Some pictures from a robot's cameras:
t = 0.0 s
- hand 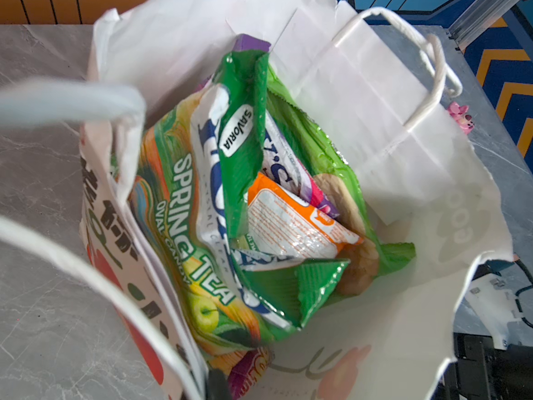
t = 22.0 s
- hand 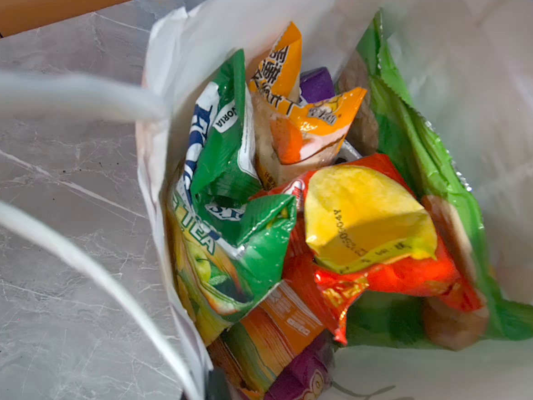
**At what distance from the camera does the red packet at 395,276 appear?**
14 cm

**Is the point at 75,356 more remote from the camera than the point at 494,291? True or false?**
True

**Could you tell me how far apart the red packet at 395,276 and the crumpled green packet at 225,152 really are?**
9 cm

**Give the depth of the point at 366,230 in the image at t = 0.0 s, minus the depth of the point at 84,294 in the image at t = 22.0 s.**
-10 cm

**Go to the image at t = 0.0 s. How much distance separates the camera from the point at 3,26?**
37 cm

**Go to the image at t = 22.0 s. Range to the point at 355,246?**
14 cm

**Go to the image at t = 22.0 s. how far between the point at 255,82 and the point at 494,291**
14 cm

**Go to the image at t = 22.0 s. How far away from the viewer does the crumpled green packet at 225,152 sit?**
15 cm

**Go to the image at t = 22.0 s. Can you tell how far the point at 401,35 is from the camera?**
19 cm

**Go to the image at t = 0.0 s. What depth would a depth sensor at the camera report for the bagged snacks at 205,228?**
11 cm

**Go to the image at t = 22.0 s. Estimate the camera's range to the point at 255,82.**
17 cm

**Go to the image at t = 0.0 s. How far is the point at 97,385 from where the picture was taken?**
27 cm

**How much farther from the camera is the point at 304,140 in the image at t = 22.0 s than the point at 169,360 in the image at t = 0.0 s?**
8 cm

